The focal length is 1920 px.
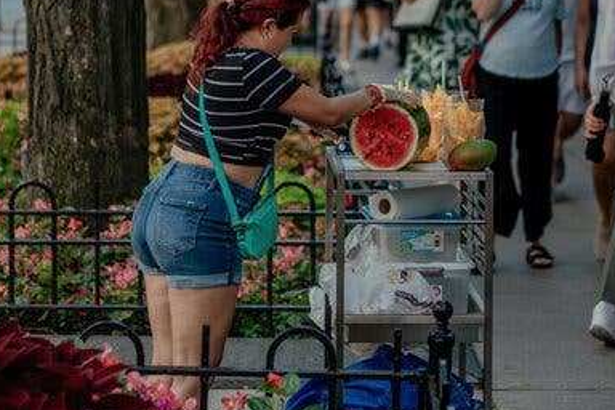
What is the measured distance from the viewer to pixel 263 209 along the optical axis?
5.62m

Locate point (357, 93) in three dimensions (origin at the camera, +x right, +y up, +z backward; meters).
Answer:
(0.15, 0.33, -5.74)

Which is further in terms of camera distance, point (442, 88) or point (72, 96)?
point (72, 96)

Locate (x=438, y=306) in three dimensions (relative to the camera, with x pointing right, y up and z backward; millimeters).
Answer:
(335, -261, -4923)

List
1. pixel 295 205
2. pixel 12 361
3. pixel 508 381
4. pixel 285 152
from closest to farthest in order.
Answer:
pixel 12 361, pixel 508 381, pixel 295 205, pixel 285 152

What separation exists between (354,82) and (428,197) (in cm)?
1435

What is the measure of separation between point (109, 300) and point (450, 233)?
2436 mm

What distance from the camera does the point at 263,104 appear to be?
5.52 m

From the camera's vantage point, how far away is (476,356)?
753 cm

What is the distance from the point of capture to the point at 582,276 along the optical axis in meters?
9.87

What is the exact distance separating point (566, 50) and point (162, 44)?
21.1ft

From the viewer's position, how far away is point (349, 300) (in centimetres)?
591

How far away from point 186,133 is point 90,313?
2470 mm

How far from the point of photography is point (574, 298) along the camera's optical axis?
30.4 feet

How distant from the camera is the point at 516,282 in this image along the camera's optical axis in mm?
9706

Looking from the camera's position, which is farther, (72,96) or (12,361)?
(72,96)

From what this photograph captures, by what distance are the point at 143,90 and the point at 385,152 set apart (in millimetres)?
4002

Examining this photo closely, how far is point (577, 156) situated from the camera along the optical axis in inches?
594

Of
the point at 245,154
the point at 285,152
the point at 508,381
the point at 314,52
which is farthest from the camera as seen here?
the point at 314,52

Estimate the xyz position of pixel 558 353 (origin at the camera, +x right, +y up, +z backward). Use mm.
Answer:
(1052, -622, -8045)

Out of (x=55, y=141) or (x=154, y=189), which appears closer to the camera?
(x=154, y=189)

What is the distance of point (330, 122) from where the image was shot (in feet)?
18.3

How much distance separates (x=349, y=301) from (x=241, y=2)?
1001 millimetres
